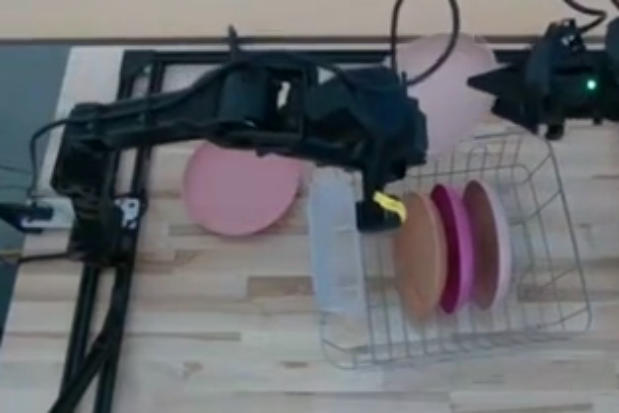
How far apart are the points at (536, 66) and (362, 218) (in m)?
0.237
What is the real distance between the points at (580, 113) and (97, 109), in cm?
50.3
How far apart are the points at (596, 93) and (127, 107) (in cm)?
48.0
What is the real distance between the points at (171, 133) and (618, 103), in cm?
45.8
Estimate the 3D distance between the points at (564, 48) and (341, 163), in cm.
28.4
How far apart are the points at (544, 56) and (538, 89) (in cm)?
3.4
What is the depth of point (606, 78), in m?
0.676
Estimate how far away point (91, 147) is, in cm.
62.6
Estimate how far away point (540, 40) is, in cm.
64.2
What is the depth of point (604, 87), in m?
0.672
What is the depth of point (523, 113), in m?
0.763
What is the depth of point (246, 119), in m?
0.553
